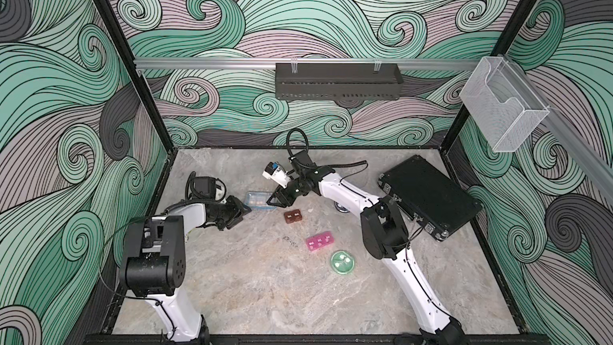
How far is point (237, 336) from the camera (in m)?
0.772
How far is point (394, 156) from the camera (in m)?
1.209
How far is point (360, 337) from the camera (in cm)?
77.9
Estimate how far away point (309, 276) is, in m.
0.884
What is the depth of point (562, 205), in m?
0.740
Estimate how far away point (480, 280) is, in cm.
87.6
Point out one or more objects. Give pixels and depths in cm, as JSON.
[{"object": "dark red pillbox", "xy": [292, 215], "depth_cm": 99.3}, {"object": "pink pillbox", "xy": [314, 242], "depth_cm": 94.0}, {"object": "green round pillbox", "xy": [342, 262], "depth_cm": 89.8}, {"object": "black flat case", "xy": [439, 205], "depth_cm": 99.7}]
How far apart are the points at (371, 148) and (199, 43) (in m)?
0.783
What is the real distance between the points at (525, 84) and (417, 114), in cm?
39.2
